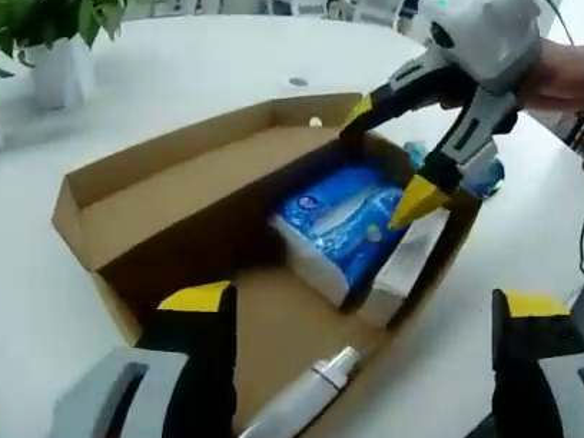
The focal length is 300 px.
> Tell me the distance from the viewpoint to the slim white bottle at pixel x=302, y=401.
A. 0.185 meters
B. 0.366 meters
A. 0.185 meters
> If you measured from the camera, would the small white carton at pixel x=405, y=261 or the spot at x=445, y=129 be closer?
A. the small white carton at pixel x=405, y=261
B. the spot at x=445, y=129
A. the small white carton at pixel x=405, y=261
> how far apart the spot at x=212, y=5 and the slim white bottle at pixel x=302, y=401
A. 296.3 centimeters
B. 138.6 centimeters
A. 296.3 centimeters
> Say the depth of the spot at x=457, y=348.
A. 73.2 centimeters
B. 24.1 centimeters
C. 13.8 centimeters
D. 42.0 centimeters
B. 24.1 centimeters
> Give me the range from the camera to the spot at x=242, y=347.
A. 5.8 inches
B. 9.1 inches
B. 9.1 inches
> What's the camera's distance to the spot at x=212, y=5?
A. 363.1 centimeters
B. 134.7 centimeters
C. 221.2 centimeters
C. 221.2 centimeters
